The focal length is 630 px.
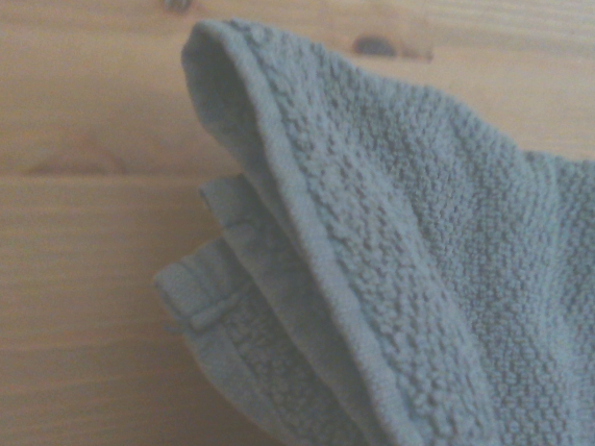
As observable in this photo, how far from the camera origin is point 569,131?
285 mm

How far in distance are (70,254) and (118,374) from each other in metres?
0.040

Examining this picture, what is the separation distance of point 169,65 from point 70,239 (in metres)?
0.072

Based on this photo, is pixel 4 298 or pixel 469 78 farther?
pixel 469 78

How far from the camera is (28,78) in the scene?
20.8 cm

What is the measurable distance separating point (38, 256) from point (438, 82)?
17.0 centimetres

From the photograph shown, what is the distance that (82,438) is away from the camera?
185mm

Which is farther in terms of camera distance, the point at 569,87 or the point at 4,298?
the point at 569,87

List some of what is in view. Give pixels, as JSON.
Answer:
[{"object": "towel", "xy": [412, 279]}]

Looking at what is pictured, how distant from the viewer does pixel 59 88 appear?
0.210m

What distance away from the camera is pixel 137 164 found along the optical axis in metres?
0.212

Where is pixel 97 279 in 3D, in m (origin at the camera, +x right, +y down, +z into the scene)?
(-0.062, 0.018, 0.198)

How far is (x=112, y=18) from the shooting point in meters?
0.223

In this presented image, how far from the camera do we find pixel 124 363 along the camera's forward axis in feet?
0.637

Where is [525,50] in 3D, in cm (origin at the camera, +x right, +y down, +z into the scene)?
(10.4, -7.9, 28.9)

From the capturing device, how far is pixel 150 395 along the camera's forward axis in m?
0.194

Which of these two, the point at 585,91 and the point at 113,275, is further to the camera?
the point at 585,91

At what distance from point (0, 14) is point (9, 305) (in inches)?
3.82
